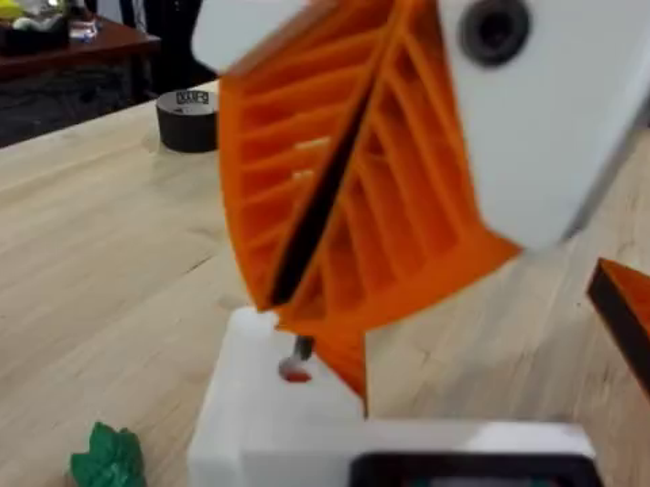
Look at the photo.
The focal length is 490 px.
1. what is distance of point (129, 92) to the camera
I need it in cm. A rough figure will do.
I'd say 317 centimeters.
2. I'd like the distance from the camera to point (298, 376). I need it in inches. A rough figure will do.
The camera is 5 inches from point (298, 376).
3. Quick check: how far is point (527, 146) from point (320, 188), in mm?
It comes to 55 millimeters.
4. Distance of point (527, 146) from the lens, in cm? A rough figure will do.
About 9 centimeters from the camera.
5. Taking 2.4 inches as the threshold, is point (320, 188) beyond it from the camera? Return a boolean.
true
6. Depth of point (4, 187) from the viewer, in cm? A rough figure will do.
Maybe 53 centimeters.
